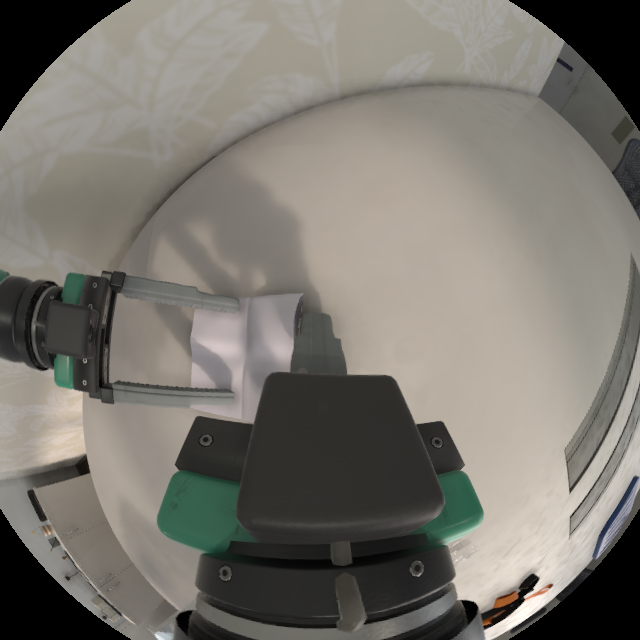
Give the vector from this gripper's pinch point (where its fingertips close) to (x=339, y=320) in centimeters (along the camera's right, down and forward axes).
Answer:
(1.9, -0.2, 1.0)

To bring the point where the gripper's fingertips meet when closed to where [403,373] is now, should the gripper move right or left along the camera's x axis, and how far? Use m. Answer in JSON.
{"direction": "right", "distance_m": 0.069}

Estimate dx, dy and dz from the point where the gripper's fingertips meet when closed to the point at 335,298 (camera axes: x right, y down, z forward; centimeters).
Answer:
(1.6, -2.0, 1.4)

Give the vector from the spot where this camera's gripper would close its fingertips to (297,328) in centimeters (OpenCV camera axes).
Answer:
(-1.4, 0.4, -0.5)

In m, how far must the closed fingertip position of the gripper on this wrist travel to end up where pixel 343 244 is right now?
0.076

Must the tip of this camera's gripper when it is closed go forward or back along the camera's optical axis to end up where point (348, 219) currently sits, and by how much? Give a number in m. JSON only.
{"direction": "forward", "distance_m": 0.026}

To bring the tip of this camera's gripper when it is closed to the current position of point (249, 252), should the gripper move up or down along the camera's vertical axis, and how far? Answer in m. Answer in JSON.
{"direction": "up", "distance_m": 0.066}

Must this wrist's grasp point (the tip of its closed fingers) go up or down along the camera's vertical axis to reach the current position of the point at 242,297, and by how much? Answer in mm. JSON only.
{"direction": "up", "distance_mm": 22}

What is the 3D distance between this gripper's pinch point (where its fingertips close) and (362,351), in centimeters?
4.3

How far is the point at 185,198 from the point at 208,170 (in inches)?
2.04

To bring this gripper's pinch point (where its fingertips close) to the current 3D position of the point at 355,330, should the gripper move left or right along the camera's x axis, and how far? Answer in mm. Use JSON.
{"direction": "right", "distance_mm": 31}

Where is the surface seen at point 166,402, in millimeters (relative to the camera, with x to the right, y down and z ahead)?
(-113, 61, 130)

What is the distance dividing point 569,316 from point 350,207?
0.975 ft

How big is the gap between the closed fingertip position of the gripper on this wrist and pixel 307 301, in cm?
2.5

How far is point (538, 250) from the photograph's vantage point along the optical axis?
0.548 ft

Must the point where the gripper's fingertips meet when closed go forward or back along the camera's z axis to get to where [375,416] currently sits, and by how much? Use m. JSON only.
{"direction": "back", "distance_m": 0.130}

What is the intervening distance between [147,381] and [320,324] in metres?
0.206

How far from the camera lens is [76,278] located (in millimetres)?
87

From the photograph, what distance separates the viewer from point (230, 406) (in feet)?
0.572

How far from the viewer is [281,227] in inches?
7.89
